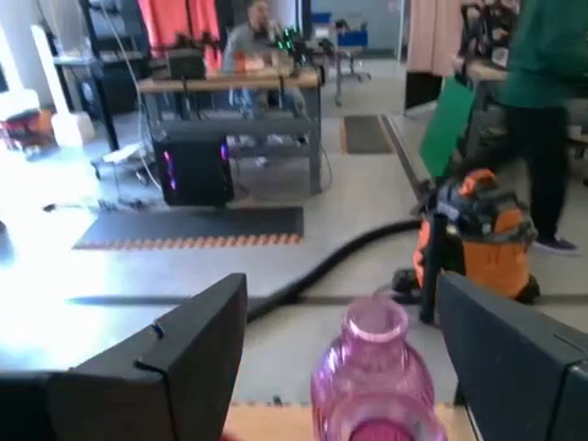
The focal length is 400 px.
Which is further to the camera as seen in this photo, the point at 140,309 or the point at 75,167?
the point at 75,167

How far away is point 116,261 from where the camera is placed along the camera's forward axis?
2.356 meters

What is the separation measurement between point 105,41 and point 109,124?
29.12 inches

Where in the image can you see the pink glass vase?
[375,366]

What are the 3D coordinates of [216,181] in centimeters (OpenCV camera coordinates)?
(-55.1, -27.6, 285.6)

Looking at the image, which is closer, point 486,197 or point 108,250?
point 486,197

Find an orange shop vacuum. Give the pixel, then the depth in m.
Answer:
(484, 239), 1.540 m

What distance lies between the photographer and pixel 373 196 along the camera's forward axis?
294.2 cm

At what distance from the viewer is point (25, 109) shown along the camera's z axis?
4349 millimetres

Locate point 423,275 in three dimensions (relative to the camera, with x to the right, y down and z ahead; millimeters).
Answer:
(555, 234, 1684)

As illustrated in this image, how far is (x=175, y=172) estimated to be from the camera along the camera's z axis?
286.5 cm

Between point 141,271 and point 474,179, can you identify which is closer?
point 474,179

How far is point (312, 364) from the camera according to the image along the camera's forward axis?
1.585m

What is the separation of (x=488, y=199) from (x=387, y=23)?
4692 millimetres

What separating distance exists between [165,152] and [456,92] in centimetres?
227.1

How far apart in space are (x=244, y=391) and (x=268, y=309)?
45.5 cm

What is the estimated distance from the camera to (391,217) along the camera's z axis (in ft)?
8.722

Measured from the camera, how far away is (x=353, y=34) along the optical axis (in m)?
5.354

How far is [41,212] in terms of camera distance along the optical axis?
299.3cm
